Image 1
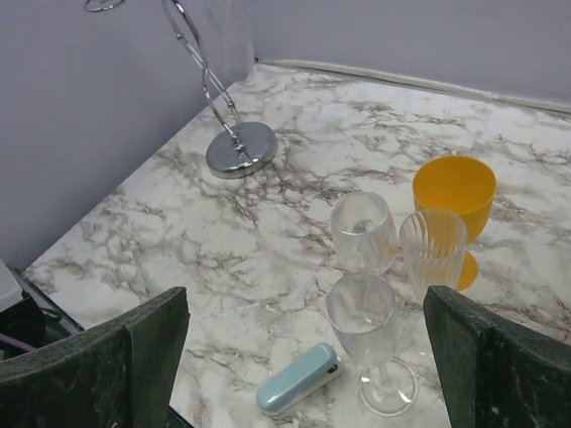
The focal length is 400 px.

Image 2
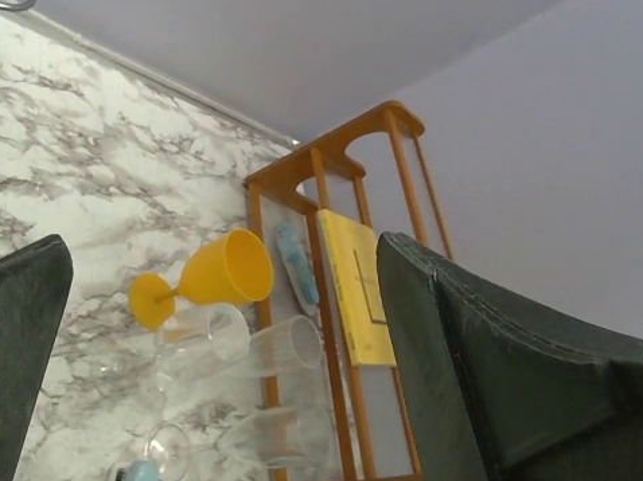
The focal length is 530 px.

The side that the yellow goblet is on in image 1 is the right.
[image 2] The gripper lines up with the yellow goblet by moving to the left.
